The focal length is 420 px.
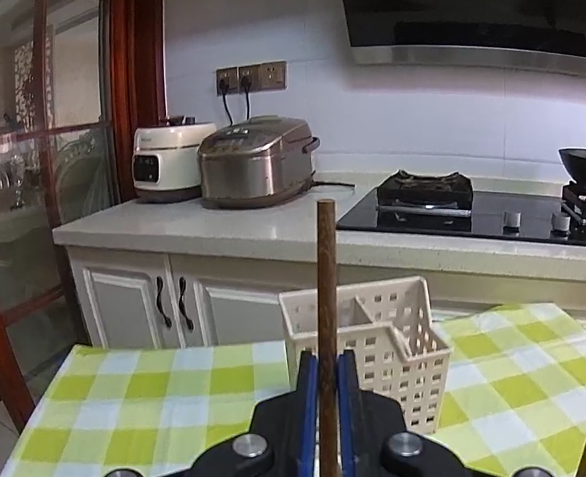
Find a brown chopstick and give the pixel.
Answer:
(327, 290)

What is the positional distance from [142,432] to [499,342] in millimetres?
487

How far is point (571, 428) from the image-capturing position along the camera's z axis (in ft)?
1.126

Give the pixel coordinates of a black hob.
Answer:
(519, 222)

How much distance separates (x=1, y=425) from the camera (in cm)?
133.7

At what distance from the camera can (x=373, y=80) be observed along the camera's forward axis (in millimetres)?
1176

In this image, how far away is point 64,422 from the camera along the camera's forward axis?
415 millimetres

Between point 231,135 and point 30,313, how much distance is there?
81.4 cm

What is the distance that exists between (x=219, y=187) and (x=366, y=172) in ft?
1.584

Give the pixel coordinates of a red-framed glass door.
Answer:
(18,142)

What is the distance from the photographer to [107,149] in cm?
140.7

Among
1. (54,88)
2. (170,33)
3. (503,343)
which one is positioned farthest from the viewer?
(170,33)

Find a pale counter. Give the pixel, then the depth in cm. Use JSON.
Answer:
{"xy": [208, 237], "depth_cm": 81.9}

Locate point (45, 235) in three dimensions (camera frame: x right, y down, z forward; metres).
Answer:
(-0.788, -0.020, 1.159)

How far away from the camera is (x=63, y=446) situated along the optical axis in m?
0.374

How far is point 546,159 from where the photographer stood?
104.7 cm

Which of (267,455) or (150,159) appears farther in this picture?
(150,159)

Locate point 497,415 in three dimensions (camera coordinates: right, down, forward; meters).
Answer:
(0.224, 0.194, 0.391)

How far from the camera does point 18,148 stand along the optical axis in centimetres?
102.6

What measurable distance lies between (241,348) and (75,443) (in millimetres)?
269

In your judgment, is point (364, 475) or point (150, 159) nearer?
point (364, 475)

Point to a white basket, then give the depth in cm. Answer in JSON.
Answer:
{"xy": [377, 350], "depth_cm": 33.3}
